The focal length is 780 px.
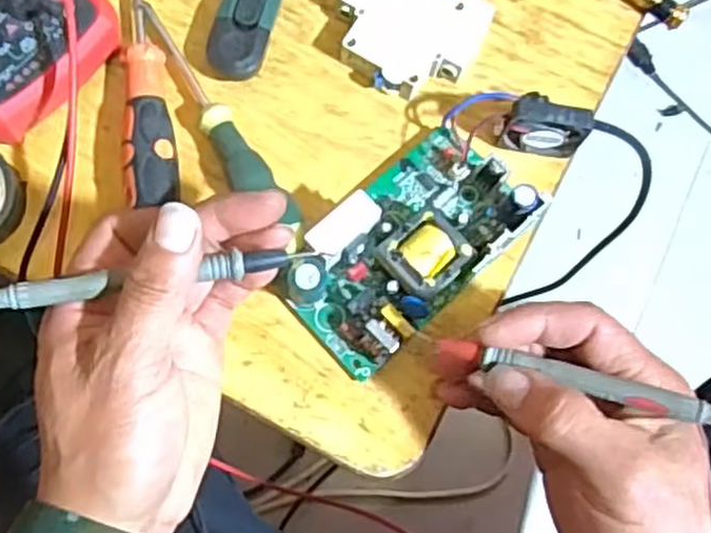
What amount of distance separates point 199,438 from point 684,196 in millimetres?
846

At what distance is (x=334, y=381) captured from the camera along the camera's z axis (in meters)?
0.37

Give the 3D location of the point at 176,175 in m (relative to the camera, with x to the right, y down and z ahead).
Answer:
(-0.086, -0.044, 0.374)

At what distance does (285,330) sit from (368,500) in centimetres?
58.6

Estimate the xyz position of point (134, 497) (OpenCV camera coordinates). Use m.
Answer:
(-0.082, 0.086, 0.293)

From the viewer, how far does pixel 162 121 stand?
378 millimetres

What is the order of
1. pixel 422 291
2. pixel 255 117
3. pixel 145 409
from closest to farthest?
pixel 145 409
pixel 422 291
pixel 255 117

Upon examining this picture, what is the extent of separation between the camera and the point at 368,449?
0.37m

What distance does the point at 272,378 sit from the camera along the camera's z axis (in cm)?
37.3

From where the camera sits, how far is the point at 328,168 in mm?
401

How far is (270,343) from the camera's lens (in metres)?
0.38

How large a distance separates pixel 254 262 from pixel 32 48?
0.16 metres

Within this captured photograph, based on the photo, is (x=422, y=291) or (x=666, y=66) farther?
(x=666, y=66)

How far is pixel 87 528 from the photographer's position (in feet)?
0.95

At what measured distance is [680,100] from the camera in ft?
3.39

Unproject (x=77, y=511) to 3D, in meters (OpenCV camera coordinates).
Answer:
(-0.102, 0.090, 0.290)

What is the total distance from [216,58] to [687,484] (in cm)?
29.1

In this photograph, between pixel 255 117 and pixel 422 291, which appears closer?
pixel 422 291

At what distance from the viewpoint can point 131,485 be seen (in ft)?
0.96

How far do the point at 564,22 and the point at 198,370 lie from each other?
0.902ft

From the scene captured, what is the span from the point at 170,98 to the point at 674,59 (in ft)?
2.81

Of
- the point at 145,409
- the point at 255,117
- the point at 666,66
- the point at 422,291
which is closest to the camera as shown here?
the point at 145,409

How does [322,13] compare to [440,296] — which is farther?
[322,13]
